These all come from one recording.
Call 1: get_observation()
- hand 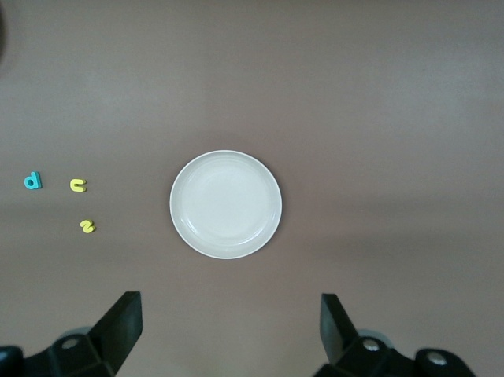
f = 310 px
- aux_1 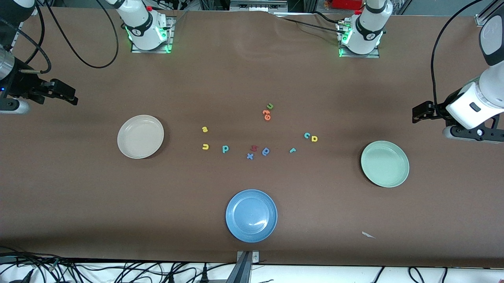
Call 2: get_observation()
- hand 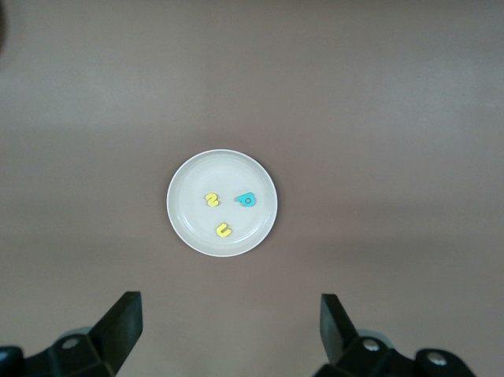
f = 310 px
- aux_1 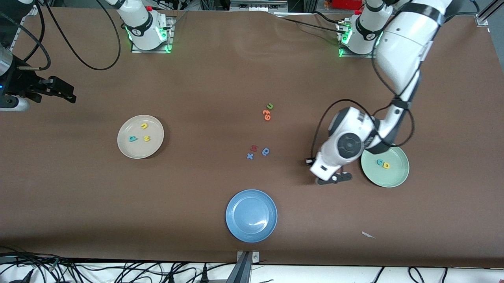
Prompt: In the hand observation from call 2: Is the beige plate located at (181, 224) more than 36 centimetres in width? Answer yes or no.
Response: no

